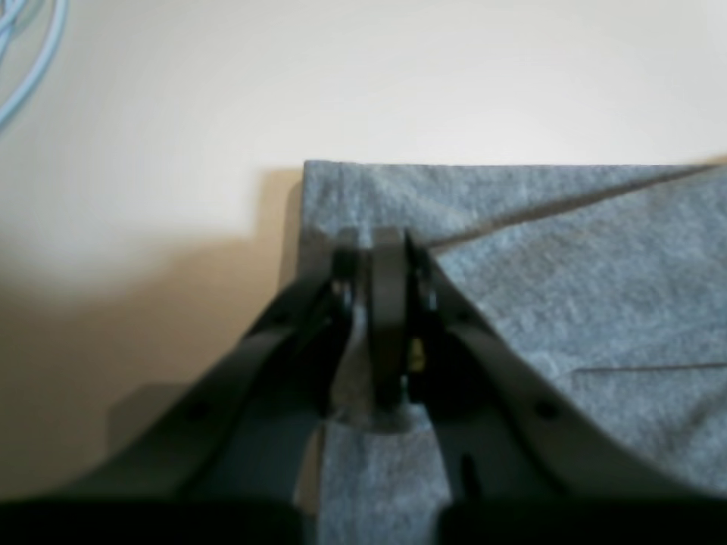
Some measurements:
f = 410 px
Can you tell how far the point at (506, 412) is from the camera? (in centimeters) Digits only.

6.3

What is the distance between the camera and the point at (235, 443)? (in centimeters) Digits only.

6.1

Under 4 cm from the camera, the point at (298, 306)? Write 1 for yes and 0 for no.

0

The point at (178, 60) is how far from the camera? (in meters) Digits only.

0.172

